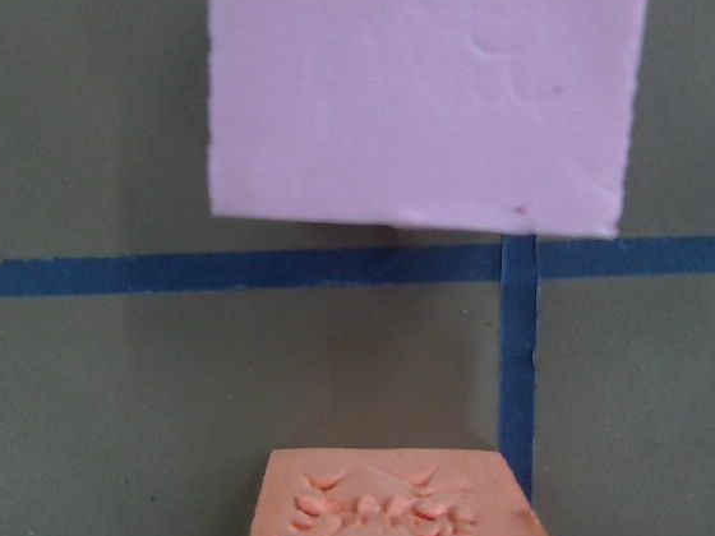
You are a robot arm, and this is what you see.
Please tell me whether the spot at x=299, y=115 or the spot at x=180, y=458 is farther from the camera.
The spot at x=180, y=458, by depth.
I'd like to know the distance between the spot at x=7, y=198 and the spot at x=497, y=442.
It's about 14.0 centimetres.
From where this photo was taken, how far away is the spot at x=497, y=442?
16.0 centimetres.
